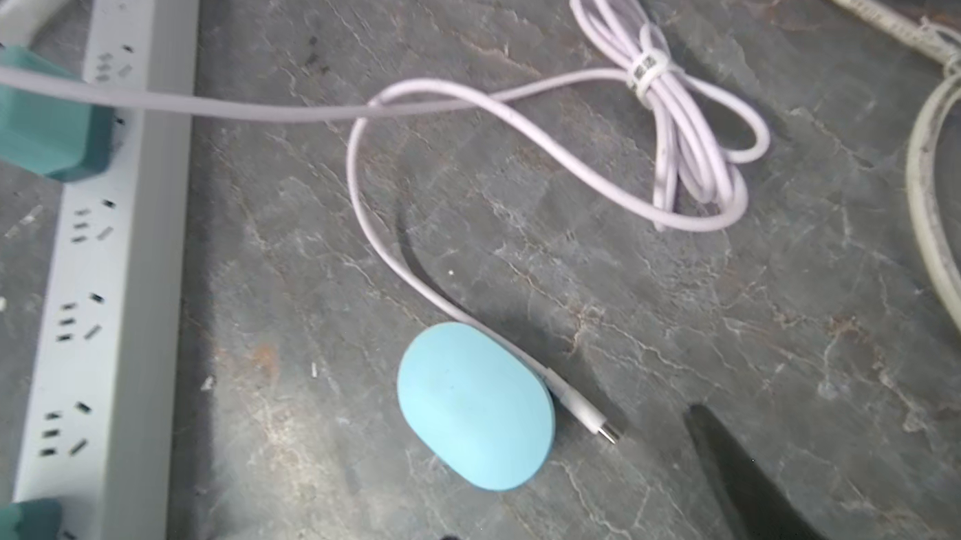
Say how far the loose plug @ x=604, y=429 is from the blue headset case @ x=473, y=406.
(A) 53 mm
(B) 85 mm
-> (A)
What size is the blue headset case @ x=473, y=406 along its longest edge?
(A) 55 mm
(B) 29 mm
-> (A)
